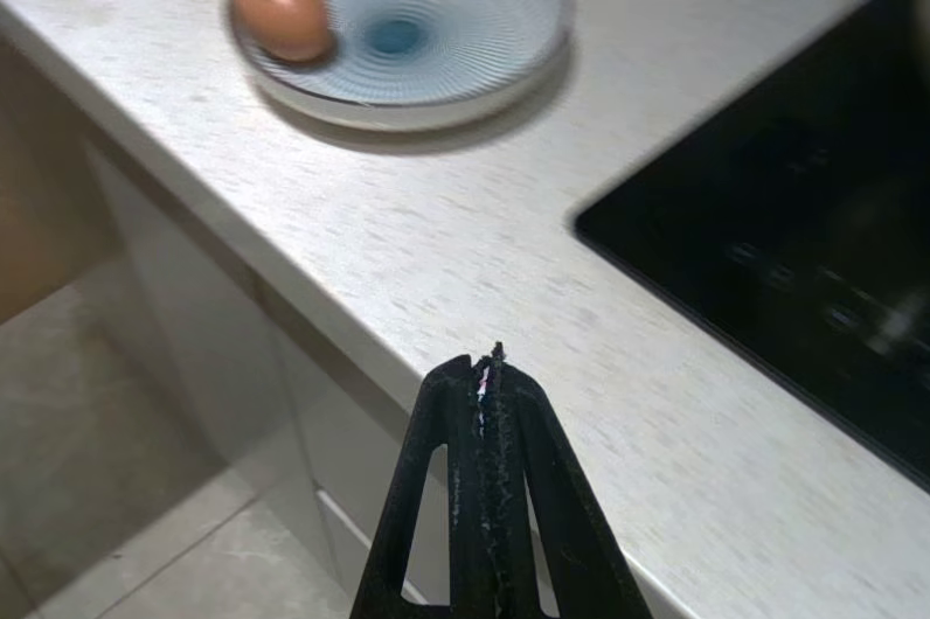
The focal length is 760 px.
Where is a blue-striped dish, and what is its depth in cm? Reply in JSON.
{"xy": [435, 62], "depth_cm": 37.9}
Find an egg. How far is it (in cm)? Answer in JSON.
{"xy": [285, 36], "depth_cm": 37.9}
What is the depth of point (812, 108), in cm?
36.0
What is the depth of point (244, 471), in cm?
103.1
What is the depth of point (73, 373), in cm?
130.0
